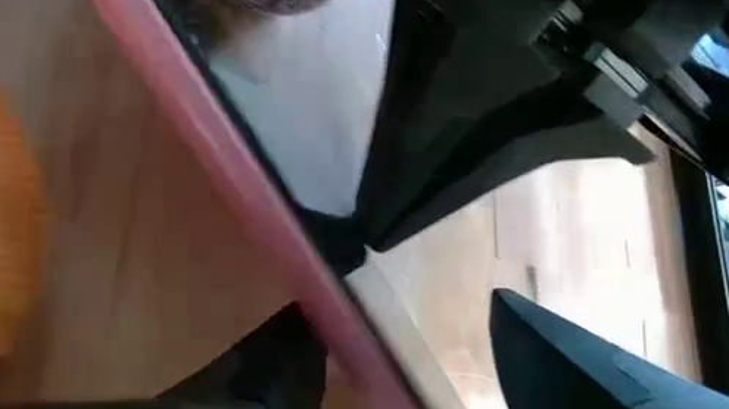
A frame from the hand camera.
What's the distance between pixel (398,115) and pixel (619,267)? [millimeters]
212 mm
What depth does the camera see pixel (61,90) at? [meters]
0.106 m
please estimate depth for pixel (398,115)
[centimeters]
11.7 cm
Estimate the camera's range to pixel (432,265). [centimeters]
16.8 cm
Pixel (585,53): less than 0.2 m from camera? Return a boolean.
true
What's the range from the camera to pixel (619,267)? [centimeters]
26.6 cm
